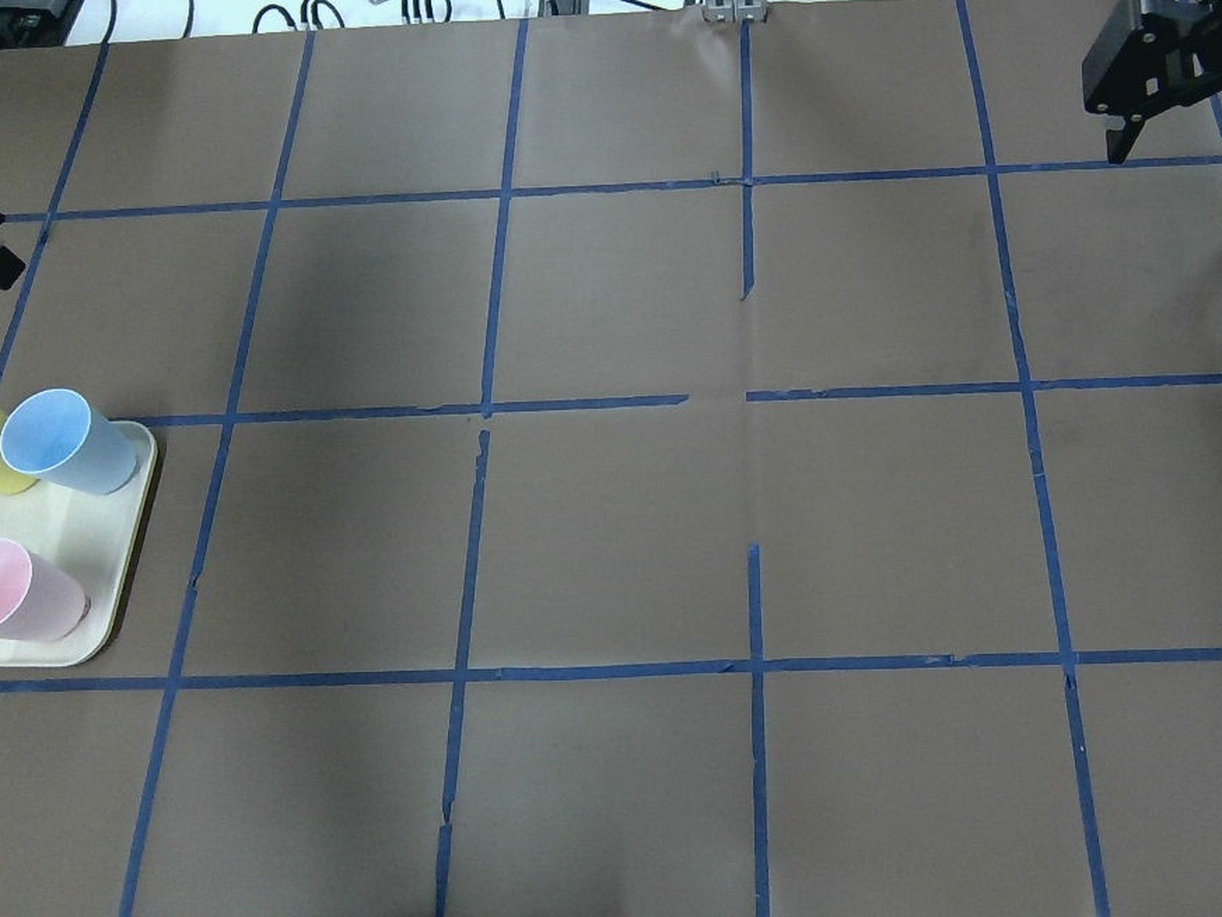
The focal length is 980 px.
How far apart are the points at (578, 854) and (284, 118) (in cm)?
80.6
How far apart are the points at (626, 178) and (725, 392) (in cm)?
26.3
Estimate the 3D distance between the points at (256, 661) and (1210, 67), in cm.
79.3
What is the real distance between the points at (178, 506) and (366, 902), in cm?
38.3
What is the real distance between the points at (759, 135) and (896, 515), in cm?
42.6
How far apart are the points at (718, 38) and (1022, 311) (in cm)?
44.4
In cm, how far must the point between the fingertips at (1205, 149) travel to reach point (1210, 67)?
8.4
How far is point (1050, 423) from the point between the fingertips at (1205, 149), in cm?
38.0
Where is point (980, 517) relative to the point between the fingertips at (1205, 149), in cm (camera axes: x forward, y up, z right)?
31.6, -22.6, -3.7
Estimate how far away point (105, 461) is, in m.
0.84
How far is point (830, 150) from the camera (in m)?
0.99
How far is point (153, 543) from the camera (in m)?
0.86
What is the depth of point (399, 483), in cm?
86.9
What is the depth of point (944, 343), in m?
0.90
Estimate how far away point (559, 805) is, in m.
0.75
